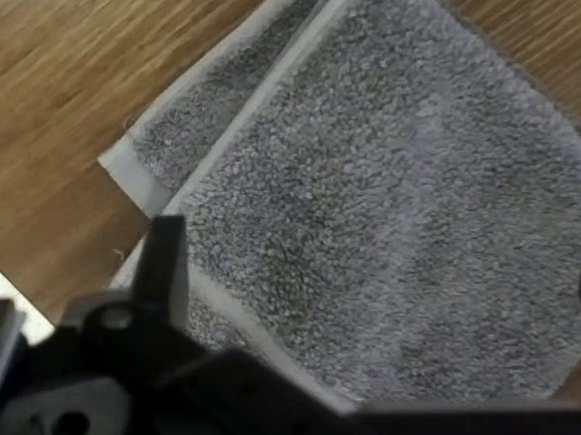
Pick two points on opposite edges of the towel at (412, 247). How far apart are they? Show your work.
Actual size: about 17.1 cm
Endpoints: (196, 63), (566, 379)
Apparent size = sqrt((566 - 196)^2 + (379 - 63)^2) = 487 px
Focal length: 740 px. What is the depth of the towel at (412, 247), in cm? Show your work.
Distance = focal length * actual size / apparent size = 740 * 17.1 / 487 = 26.0 cm
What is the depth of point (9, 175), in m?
0.275
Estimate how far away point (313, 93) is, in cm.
23.9
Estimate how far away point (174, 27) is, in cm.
26.0
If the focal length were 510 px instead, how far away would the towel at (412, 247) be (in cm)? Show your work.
Distance = focal length * actual size / apparent size = 510 * 17.1 / 487 = 17.9 cm
